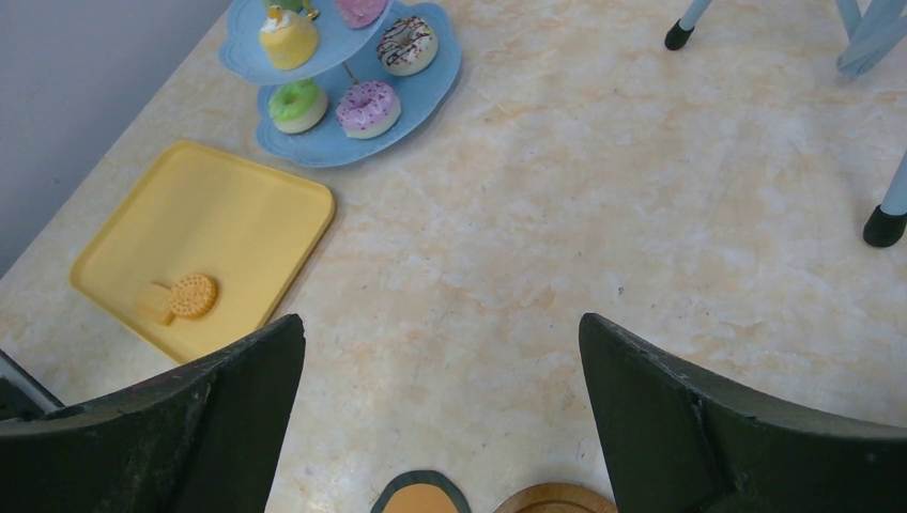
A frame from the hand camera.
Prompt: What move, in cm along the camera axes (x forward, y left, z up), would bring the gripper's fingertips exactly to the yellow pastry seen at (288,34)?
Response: (27.6, 14.9, 22.9)

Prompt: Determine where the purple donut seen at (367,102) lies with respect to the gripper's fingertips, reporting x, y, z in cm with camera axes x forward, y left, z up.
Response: (33.5, 8.7, 18.6)

